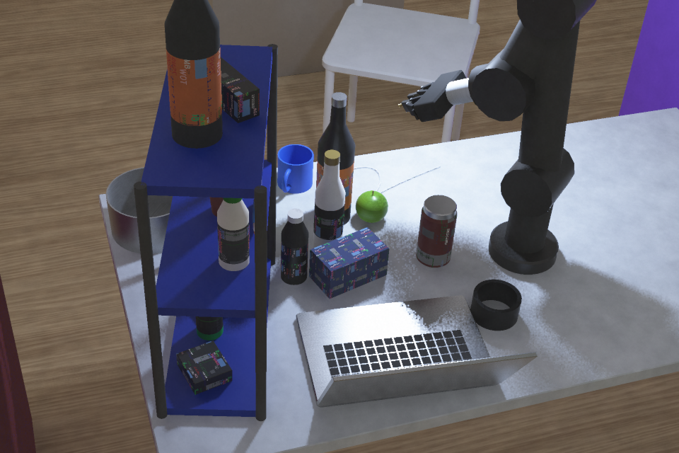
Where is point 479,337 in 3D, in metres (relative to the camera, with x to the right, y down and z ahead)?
(0.263, 0.207, 1.933)

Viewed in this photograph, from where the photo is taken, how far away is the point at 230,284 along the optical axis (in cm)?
165.6

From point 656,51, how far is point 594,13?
1.513 metres

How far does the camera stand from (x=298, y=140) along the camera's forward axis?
359.8 cm

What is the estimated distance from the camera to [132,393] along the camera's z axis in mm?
2686

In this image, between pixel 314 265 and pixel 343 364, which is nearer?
pixel 343 364

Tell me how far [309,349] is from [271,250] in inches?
9.96

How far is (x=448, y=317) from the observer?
1.970 m

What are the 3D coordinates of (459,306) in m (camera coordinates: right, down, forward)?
(0.232, 0.154, 1.995)

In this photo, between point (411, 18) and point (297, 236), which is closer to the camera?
point (297, 236)

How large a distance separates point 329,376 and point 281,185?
0.563 m

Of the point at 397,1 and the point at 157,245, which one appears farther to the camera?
the point at 397,1

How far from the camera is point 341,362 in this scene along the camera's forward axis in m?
1.867

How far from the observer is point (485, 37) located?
4.224 meters

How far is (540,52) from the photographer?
1.815 m

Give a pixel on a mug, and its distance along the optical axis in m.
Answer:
[295, 168], 2.217 m

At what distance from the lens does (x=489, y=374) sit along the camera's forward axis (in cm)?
174.8

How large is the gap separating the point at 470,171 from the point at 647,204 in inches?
15.62
